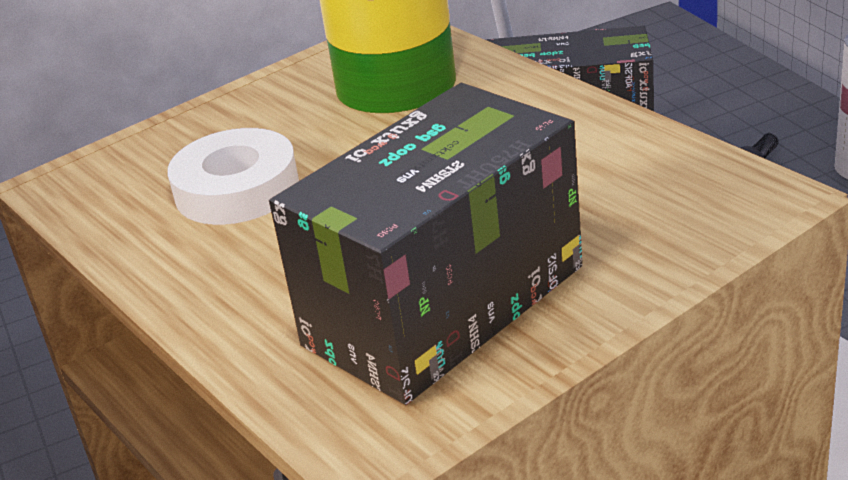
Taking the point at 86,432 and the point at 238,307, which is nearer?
the point at 238,307

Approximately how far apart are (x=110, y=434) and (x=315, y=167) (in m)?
0.266

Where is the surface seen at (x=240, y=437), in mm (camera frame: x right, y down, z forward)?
(-107, 115, 739)

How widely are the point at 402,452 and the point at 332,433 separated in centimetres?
3.4

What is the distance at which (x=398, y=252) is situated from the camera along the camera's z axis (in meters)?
0.510

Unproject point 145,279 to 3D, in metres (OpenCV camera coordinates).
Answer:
(-0.142, 0.020, 0.651)

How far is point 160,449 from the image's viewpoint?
73.9cm

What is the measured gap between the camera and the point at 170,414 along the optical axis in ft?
2.504

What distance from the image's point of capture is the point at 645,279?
603 millimetres

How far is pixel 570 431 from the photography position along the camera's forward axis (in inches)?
22.00

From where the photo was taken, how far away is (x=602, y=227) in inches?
25.28

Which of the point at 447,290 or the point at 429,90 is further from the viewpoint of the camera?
the point at 429,90

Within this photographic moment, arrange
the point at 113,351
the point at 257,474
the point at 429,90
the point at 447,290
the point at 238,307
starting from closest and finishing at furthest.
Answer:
the point at 447,290, the point at 238,307, the point at 257,474, the point at 429,90, the point at 113,351

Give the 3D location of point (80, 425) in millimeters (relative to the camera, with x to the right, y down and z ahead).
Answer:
(-227, 123, 841)

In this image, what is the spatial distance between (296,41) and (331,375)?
30.52 inches

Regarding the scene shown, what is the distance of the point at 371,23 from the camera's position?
0.733 meters

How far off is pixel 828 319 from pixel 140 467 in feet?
1.573

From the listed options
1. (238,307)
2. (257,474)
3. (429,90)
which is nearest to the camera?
(238,307)

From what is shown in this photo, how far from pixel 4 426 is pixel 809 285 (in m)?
0.640

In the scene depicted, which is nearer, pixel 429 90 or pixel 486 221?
pixel 486 221

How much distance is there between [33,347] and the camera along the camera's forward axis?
42.21 inches

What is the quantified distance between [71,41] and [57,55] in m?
0.019

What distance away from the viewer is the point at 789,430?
691mm
